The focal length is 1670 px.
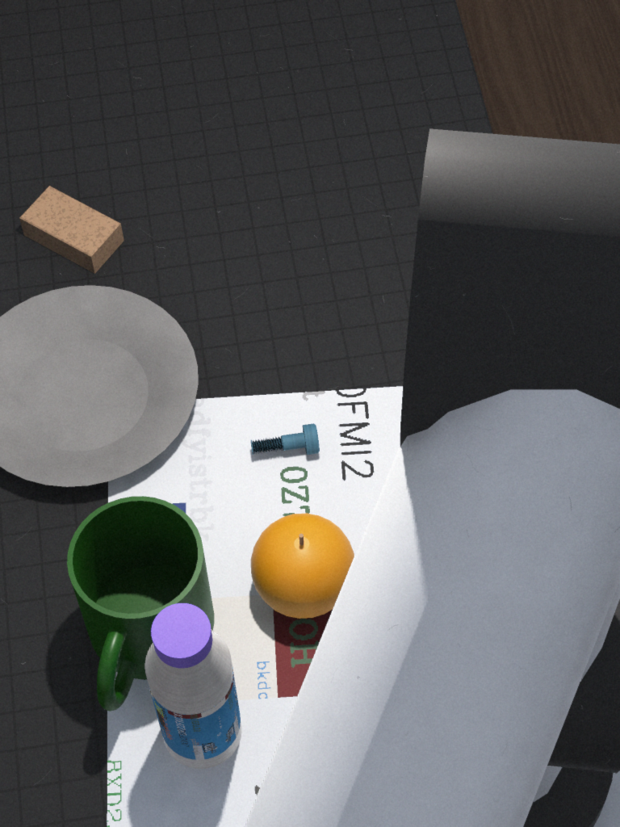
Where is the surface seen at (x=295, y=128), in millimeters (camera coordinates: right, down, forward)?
(-10, -203, 1194)

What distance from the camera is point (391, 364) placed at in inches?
42.83

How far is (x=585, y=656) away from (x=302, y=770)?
92 mm

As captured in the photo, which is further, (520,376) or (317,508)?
(317,508)

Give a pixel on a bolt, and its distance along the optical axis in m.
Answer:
(291,442), 1.043 m

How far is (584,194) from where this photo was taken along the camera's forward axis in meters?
0.485

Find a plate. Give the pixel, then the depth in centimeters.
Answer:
[90, 384], 107.9 centimeters

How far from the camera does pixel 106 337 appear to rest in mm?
1097

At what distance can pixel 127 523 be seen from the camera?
3.157ft

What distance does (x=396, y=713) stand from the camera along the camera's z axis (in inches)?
18.77

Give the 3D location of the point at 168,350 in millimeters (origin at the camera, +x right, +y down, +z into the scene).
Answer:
(-92, -41, 1081)

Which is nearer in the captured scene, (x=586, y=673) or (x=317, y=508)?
(x=586, y=673)

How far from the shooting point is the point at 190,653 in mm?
833

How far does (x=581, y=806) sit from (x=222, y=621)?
0.238m

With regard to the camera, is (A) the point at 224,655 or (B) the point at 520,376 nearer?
(B) the point at 520,376

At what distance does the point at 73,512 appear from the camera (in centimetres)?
103.6

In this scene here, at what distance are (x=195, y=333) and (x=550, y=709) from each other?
64.7cm

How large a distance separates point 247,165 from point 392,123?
0.360 feet

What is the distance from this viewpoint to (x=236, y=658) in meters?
0.983
